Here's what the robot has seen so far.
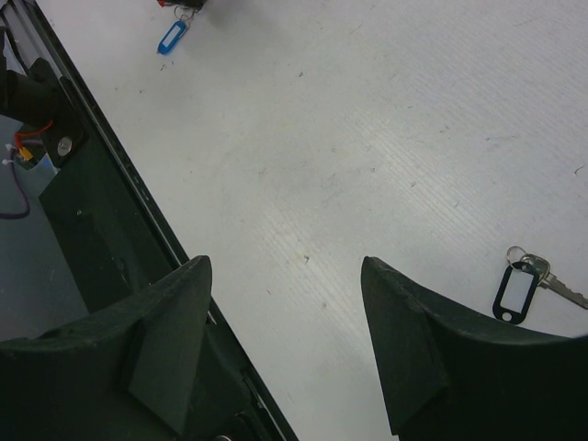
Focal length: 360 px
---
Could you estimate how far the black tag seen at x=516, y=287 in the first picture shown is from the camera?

0.267 meters

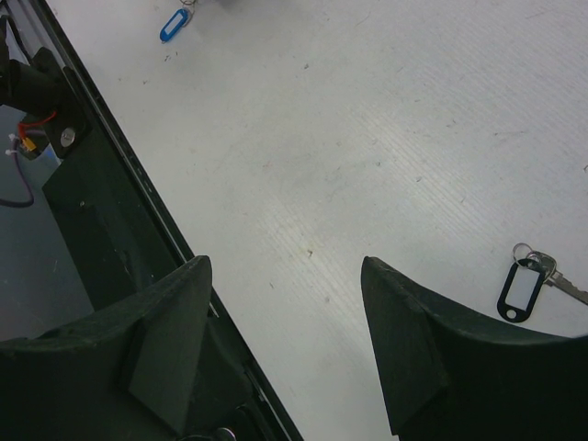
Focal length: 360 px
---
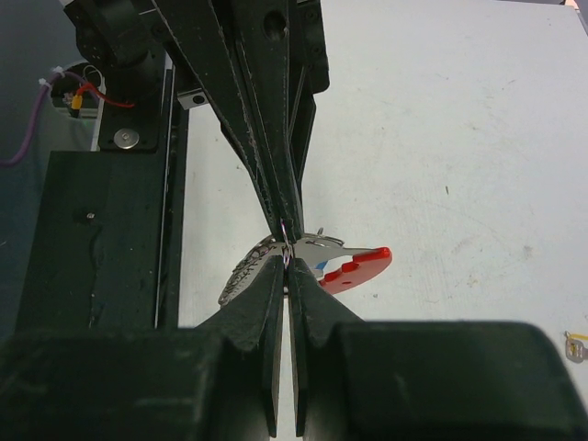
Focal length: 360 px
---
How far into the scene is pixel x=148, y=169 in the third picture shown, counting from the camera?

0.440 meters

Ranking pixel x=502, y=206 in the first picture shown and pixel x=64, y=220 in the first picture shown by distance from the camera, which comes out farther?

pixel x=64, y=220 in the first picture shown

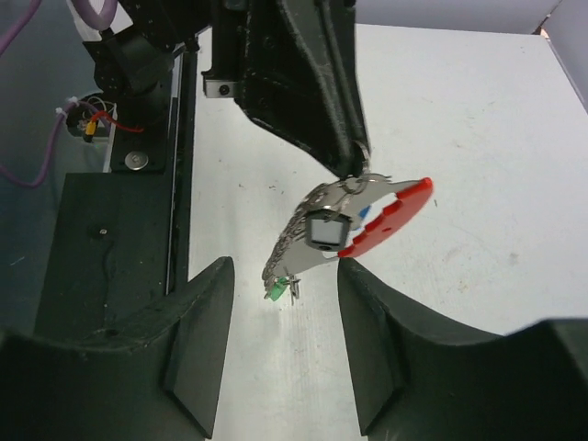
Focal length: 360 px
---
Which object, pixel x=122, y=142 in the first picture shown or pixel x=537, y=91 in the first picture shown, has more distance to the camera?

pixel x=122, y=142 in the first picture shown

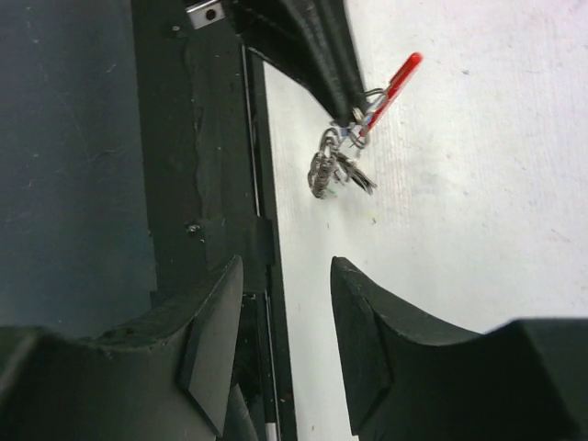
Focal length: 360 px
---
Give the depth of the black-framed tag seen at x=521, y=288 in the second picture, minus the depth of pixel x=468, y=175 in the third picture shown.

-0.238 meters

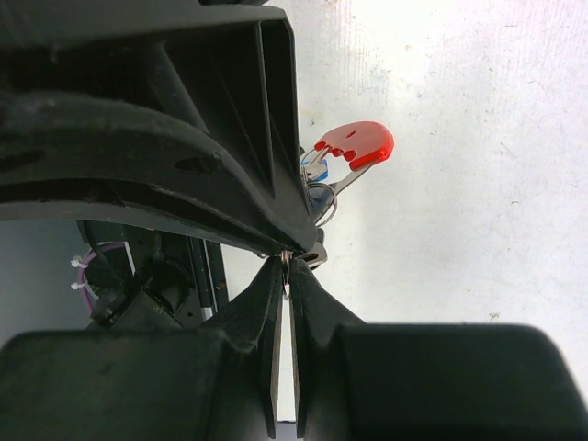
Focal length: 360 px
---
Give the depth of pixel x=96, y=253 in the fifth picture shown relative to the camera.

0.445 meters

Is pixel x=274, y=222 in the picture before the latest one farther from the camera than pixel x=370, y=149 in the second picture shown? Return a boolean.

true

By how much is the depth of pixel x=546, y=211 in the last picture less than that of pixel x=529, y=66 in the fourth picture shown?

0.320 meters

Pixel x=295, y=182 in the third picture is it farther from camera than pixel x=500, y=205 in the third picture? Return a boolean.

false

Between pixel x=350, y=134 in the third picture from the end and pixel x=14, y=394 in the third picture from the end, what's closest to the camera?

pixel x=14, y=394 in the third picture from the end

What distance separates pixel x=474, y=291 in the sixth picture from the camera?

0.416 meters

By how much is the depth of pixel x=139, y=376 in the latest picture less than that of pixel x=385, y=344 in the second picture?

0.084 meters

